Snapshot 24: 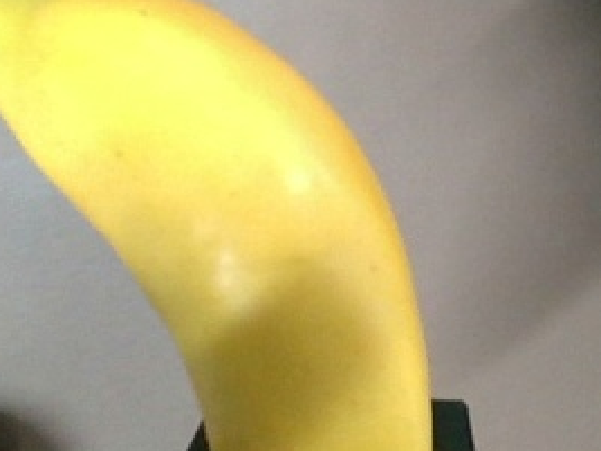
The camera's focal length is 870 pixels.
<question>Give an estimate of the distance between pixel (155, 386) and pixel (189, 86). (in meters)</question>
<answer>0.24</answer>
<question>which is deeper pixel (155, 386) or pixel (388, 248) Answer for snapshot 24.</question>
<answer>pixel (155, 386)</answer>
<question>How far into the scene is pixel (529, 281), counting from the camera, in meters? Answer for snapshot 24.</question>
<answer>0.31</answer>
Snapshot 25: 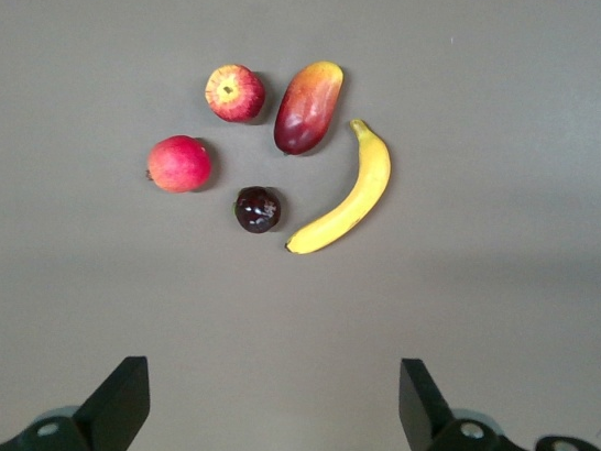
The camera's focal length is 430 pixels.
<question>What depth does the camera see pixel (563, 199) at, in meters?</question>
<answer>0.51</answer>
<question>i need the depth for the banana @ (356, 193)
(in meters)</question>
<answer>0.53</answer>
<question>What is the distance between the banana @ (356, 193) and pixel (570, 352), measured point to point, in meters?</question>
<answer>0.34</answer>
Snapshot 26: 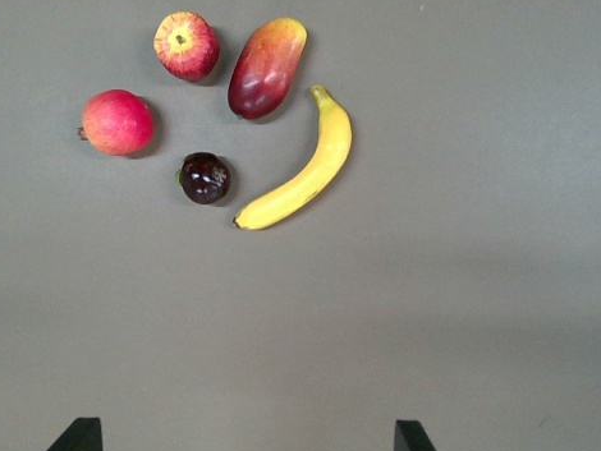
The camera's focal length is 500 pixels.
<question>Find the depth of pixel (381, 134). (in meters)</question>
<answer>0.61</answer>
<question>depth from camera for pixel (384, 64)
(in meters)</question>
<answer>0.60</answer>
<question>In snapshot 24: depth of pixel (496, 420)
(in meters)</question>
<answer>0.34</answer>
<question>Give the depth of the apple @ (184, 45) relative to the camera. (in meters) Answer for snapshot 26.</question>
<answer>0.55</answer>
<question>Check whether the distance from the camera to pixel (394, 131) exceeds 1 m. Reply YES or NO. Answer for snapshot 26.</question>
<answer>NO.</answer>
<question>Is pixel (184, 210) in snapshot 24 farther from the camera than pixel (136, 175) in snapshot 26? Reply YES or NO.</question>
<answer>NO.</answer>
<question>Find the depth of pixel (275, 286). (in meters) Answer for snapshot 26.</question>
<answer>0.63</answer>
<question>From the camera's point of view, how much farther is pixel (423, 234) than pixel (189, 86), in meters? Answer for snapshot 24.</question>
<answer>0.19</answer>
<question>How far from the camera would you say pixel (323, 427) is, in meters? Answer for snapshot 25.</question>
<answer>0.62</answer>
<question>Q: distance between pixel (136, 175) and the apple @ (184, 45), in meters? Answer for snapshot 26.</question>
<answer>0.17</answer>
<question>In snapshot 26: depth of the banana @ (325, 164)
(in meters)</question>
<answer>0.58</answer>
